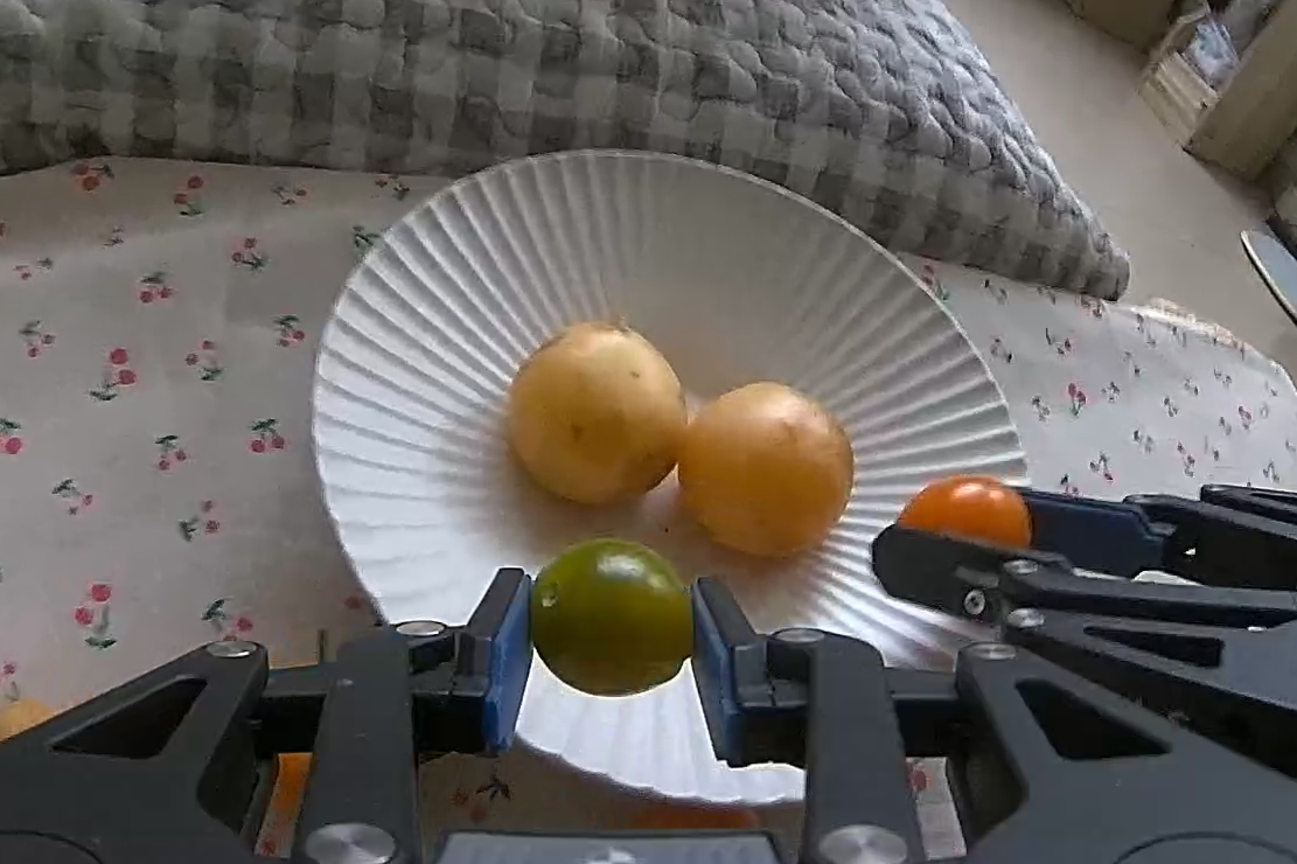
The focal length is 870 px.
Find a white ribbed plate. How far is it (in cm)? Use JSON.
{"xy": [723, 266], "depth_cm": 29.6}
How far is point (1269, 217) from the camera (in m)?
1.533
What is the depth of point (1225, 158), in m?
1.601
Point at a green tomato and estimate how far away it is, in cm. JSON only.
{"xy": [612, 619], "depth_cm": 13.9}
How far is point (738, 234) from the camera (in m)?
0.299
